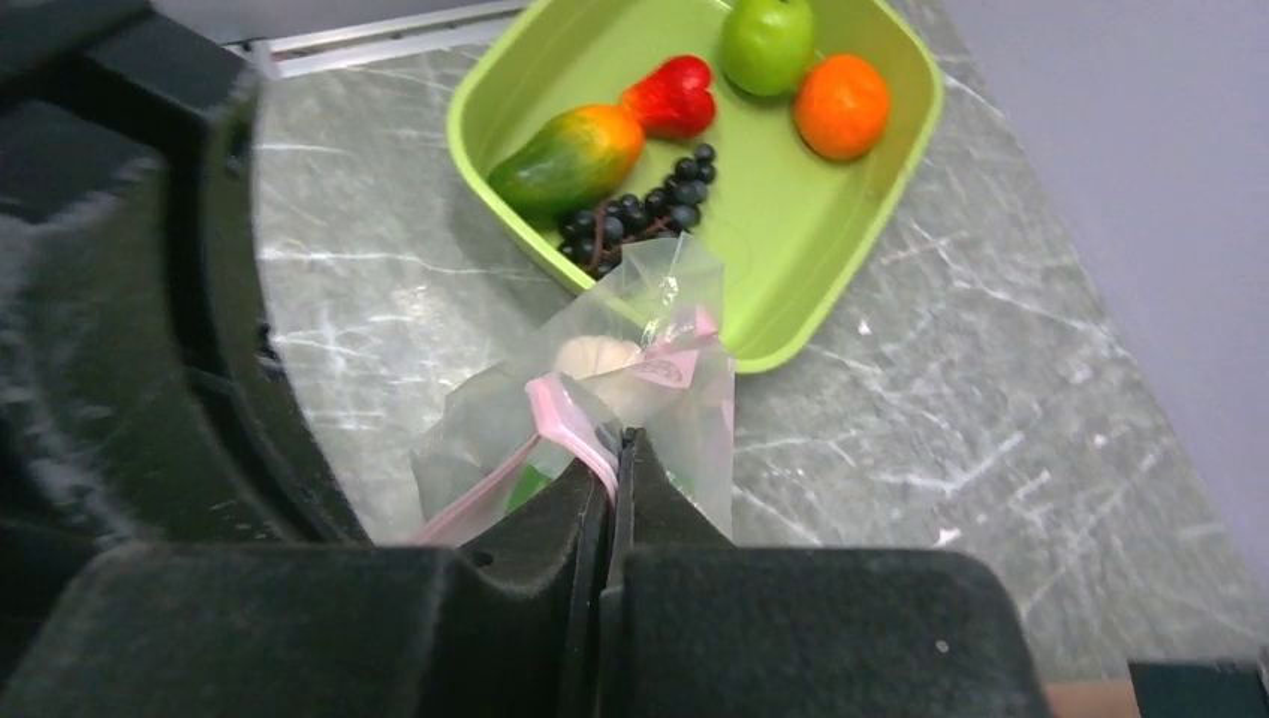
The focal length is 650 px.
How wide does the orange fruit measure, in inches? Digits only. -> 3.1
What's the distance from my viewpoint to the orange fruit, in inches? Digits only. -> 20.5
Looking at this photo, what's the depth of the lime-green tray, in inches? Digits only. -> 21.4
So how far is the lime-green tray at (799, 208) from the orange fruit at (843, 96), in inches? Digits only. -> 3.7
